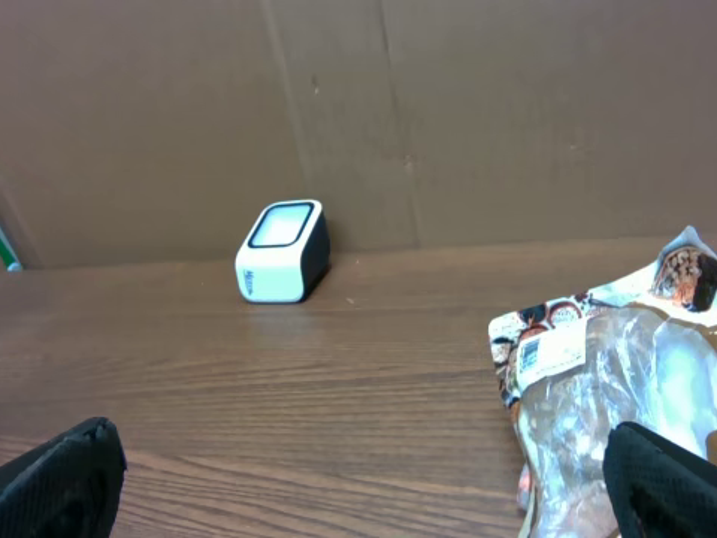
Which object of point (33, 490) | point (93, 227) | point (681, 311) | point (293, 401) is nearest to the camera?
point (33, 490)

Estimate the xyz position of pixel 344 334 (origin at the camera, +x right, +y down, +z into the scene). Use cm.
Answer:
(-1.4, 6.5, 48.8)

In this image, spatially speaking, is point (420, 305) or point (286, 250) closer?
point (420, 305)

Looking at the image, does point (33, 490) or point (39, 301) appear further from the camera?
point (39, 301)

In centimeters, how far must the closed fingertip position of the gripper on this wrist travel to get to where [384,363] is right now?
33.8

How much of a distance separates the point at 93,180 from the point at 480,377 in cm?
70.9

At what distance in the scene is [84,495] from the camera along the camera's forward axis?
0.08m

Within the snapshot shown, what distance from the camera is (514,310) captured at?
1.515 ft

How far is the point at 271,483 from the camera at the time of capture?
332mm

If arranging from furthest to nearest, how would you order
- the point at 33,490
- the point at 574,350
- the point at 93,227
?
the point at 93,227, the point at 574,350, the point at 33,490

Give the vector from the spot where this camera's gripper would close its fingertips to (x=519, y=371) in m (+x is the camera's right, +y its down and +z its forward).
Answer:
(0.090, 0.025, 0.182)

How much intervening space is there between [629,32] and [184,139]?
0.57 metres

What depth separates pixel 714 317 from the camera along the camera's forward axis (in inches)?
8.42

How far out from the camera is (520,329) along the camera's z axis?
1.004ft

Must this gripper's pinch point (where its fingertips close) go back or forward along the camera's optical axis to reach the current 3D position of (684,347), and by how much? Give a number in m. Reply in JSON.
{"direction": "forward", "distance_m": 0.120}

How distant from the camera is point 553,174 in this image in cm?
54.7

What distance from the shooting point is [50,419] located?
1.513 feet

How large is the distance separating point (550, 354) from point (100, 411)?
40.1 centimetres

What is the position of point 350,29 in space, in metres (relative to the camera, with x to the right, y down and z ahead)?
(-0.009, -0.275, 0.554)

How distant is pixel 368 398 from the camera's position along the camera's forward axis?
391 millimetres

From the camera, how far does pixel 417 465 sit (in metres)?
0.32

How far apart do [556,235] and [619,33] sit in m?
0.22

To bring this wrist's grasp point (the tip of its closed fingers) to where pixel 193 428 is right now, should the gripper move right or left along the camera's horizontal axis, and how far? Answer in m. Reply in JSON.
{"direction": "left", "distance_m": 0.139}

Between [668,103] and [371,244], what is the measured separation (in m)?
0.38

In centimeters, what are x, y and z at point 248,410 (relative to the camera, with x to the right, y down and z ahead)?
(-9.2, 11.9, 41.0)

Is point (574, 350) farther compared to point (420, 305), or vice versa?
point (420, 305)

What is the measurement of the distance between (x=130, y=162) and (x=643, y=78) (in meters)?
0.70
